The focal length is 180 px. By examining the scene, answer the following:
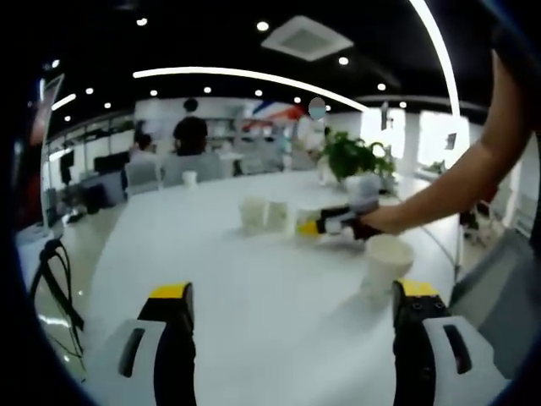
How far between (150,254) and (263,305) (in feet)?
0.97

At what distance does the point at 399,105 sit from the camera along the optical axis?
161.86 inches

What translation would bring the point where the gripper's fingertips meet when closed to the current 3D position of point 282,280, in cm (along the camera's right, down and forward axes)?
(-0.8, 7.7, 17.2)

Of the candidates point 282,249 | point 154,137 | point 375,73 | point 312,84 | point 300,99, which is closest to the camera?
point 282,249

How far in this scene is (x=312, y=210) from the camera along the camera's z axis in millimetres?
395

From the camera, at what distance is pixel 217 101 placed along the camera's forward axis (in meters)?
4.28

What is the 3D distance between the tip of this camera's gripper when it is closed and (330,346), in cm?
14.3

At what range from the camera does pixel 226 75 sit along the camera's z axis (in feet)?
12.67

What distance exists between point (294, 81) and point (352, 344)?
4.60m

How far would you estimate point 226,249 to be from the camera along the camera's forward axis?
379 mm

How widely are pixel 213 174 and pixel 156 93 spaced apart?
13.824ft

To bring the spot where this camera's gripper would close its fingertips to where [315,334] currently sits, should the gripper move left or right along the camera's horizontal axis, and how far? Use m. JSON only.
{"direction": "right", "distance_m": 0.038}

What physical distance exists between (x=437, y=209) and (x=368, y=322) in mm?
233

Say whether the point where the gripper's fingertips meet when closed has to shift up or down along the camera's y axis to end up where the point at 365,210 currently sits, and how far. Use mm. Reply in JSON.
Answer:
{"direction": "up", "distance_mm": 45}

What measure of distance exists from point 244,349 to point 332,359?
0.11m

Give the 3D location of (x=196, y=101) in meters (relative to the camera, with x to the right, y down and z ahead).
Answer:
(-1.276, -1.451, 1.932)

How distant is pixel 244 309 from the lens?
0.23 metres

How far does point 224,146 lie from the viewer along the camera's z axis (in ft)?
15.54

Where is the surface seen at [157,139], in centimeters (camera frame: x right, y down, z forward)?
(-212.8, -110.2, 218.7)

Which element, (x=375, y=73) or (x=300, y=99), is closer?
(x=375, y=73)

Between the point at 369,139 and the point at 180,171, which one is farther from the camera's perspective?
the point at 369,139

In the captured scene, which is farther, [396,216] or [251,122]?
[251,122]

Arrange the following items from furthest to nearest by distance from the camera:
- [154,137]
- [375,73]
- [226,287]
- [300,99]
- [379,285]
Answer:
[300,99] → [375,73] → [154,137] → [226,287] → [379,285]

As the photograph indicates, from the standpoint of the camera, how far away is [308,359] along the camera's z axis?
15.5 centimetres

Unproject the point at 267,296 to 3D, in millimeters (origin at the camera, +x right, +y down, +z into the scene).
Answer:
(-34, 140, 258)

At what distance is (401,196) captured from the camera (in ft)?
2.83

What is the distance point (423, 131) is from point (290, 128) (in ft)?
14.67
